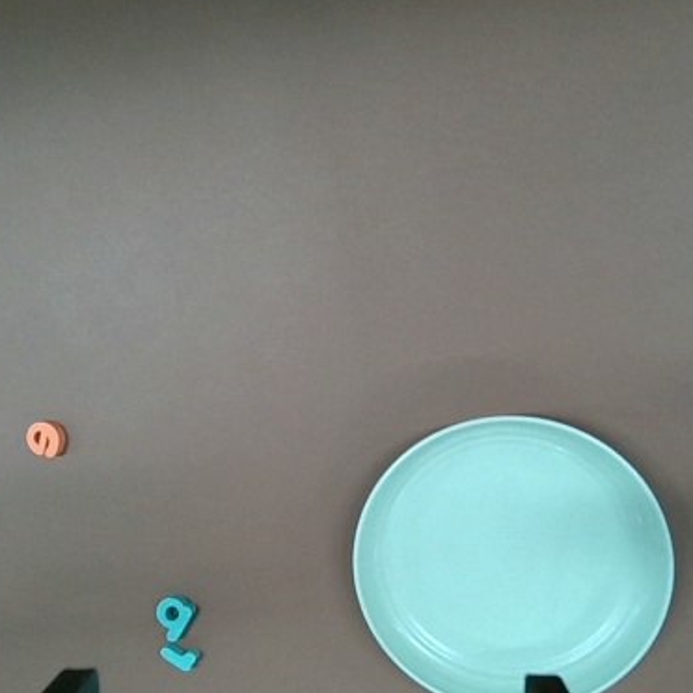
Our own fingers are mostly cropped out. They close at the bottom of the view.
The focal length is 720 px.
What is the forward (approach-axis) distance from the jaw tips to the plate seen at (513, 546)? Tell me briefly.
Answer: The plate seen at (513, 546): 11.9 inches.
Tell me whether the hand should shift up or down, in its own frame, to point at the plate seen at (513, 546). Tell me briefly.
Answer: It's down.
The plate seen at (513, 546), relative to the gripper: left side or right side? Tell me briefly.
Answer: The answer is right.
